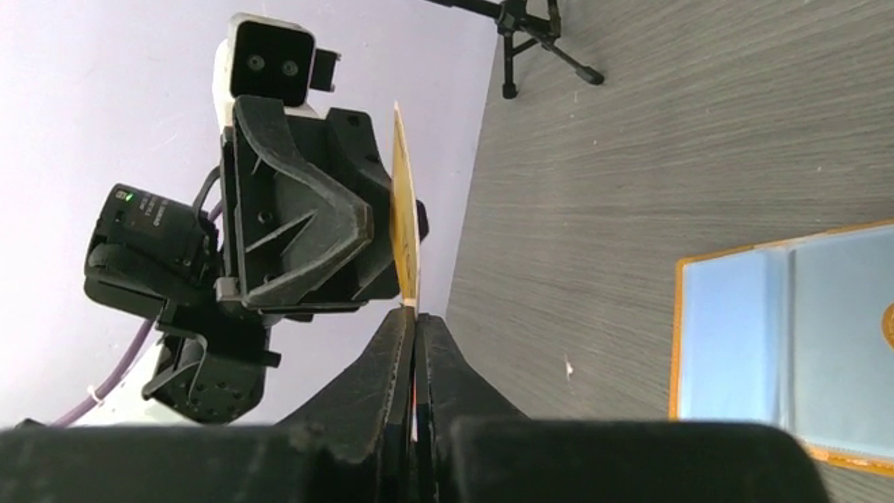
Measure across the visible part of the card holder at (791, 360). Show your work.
Physical size ≈ 10.2 cm
Edge pixels: (830, 463), (838, 229)
Size in the image = √((838 − 830)² + (463 − 229)²) = 234 px
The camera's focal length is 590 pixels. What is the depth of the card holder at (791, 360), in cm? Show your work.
Distance from the camera = focal length × physical size / size in the image = 590 × 10.2 / 234 = 25.7 cm
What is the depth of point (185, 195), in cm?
72.4
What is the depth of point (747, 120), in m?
0.334
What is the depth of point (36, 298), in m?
0.695
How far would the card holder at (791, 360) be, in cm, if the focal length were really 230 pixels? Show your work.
Distance from the camera = focal length × physical size / size in the image = 230 × 10.2 / 234 = 10.0 cm
